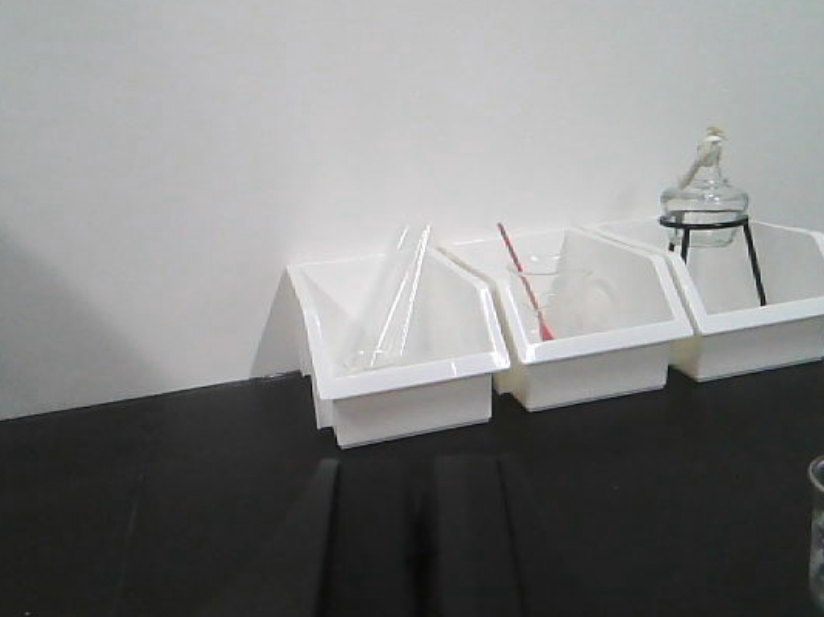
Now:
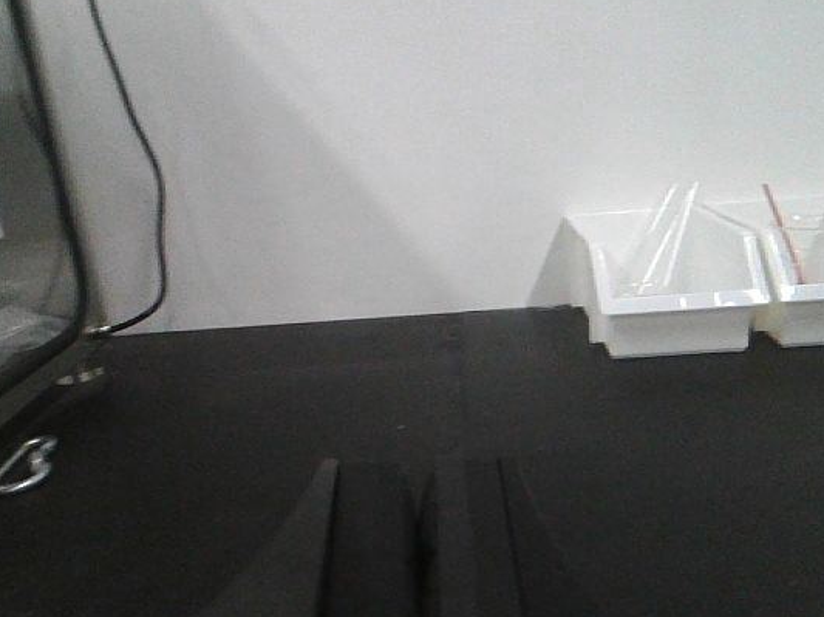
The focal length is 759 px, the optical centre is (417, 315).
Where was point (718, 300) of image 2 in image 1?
[454, 369]
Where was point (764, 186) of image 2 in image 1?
[498, 224]
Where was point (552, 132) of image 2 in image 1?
[258, 168]
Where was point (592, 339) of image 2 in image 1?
[319, 424]
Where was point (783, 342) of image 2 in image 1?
[528, 406]
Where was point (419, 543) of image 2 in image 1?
on the gripper
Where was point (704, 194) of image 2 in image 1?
[440, 232]
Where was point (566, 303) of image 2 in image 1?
[296, 370]
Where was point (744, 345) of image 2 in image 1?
[487, 415]
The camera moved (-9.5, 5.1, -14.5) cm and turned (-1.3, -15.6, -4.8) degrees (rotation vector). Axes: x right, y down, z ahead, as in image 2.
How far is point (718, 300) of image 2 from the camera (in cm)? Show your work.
In image 1: (454, 369)
Lens distortion: small
Corrected for the turn = (454, 369) rotated by (1.3, 15.6, 4.8) degrees = (665, 366)
Disparity in y = 366 - 300 = 66 px
Pixels from centre = 366 - 315 = 51 px
Depth = (focal length * move down - pixels from centre * move ahead) / disparity = (759 * 5.1 - 51 * (-14.5)) / 66 = (3870.9 - (-739.5)) / 66 = 4610.4 / 66 = 69.9 cm
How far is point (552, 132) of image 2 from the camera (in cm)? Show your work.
In image 1: (258, 168)
Lens distortion: small
Corrected for the turn = (258, 168) rotated by (1.3, 15.6, 4.8) degrees = (480, 149)
Disparity in x = 480 - 552 = -72 px
Pixels from centre = 480 - 417 = 63 px
Depth = (focal length * move right - pixels from centre * move ahead) / disparity = (759 * (-9.5) - 63 * (-14.5)) / (-72) = (-7210.5 - (-913.5)) / (-72) = -6297 / (-72) = 87.5 cm
